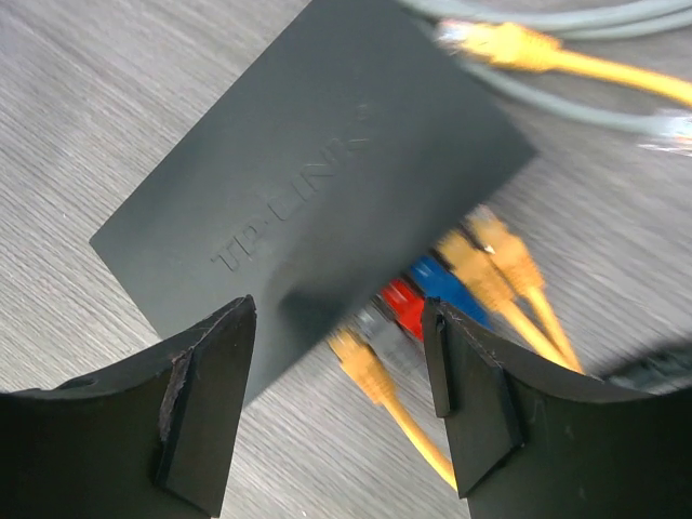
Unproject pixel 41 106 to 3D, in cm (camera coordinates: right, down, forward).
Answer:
(-15.4, -7.7, 21.1)

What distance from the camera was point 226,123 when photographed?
16.1 centimetres

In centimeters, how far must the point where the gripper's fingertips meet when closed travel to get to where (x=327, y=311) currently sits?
1.3

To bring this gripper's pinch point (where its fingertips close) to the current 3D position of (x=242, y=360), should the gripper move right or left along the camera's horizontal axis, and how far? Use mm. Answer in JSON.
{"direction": "left", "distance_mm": 31}

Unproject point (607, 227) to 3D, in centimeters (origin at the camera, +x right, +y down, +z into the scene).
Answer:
(10.4, -1.3, 16.8)

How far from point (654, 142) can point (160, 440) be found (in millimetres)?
190

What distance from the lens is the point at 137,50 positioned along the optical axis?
0.197 meters

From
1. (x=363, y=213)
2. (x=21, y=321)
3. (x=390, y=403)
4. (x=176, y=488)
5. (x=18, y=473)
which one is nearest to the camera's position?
(x=18, y=473)

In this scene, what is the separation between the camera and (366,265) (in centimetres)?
15.7

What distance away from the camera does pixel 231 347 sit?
12.2 cm

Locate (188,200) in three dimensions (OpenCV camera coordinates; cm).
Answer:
(-6.3, -2.3, 16.7)

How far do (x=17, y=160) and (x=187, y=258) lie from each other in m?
0.128

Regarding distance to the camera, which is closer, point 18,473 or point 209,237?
point 18,473

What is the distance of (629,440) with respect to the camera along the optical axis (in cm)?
4.9

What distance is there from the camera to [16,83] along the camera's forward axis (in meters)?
0.212

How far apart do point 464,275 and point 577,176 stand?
6.3cm

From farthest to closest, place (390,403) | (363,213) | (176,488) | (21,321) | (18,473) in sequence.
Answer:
(21,321) → (390,403) → (363,213) → (176,488) → (18,473)

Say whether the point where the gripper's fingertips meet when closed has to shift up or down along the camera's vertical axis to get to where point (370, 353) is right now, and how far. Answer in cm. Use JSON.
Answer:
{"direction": "down", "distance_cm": 2.2}

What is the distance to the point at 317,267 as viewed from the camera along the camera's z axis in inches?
6.30

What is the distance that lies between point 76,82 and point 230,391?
181 millimetres

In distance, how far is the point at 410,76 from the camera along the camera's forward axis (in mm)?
148

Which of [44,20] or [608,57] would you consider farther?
[44,20]

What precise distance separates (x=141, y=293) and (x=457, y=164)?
0.137 meters

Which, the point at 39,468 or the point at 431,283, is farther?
the point at 431,283

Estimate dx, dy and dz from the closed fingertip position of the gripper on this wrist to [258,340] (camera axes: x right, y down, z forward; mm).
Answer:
(-32, 14, 19)

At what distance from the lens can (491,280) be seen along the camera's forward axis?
15.5cm

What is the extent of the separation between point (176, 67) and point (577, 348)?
217mm
